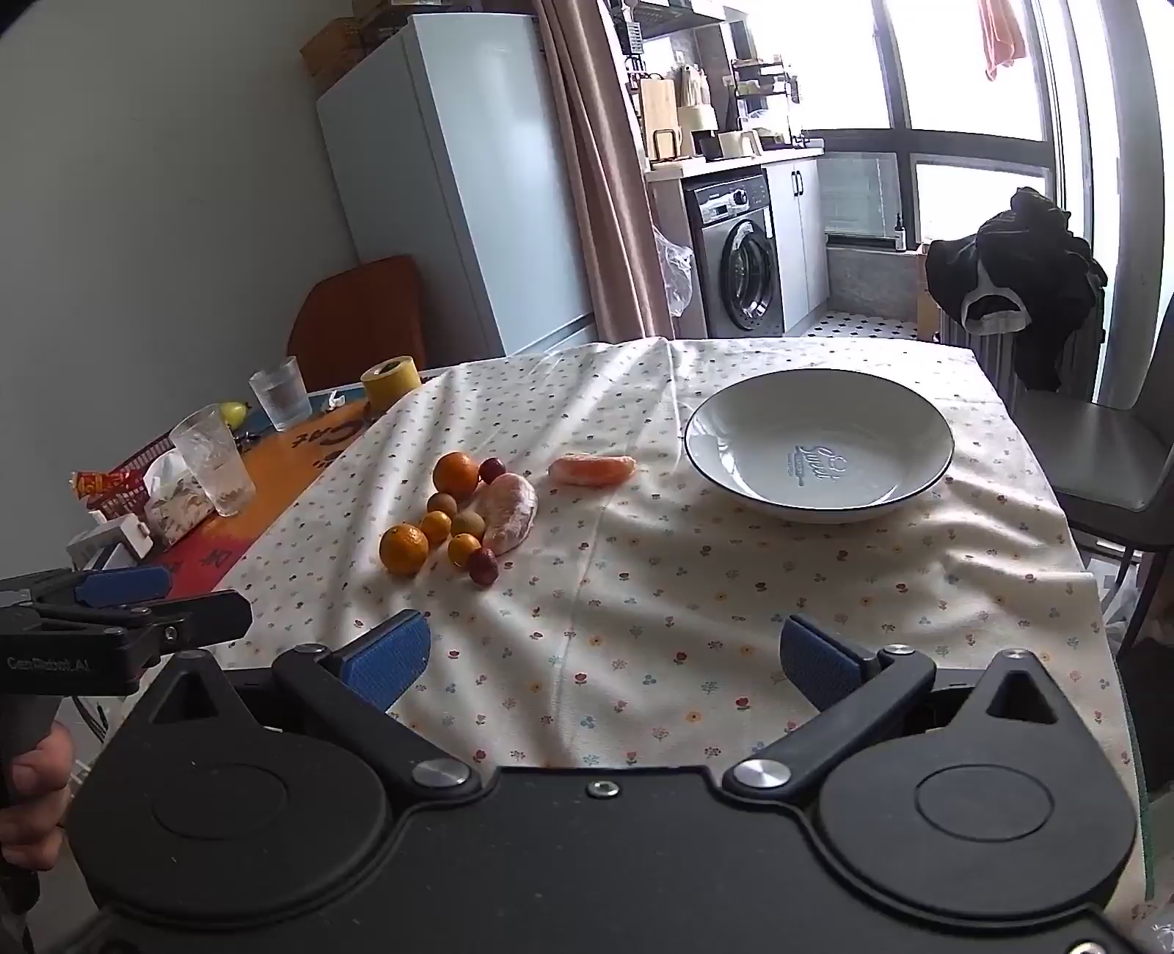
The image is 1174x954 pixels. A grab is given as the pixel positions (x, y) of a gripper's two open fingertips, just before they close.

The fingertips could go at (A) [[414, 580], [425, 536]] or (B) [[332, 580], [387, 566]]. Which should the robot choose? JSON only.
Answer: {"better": "A", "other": "finger_hits_object"}

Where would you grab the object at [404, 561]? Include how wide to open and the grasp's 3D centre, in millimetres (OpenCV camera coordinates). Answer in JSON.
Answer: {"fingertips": [[387, 578], [432, 541]], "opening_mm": 49, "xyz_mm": [-152, 59, 409]}

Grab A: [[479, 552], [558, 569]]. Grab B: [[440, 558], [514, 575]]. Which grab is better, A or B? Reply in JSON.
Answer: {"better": "B", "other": "finger_hits_object"}

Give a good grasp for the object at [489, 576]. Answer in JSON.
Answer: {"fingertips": [[450, 582], [500, 551]]}

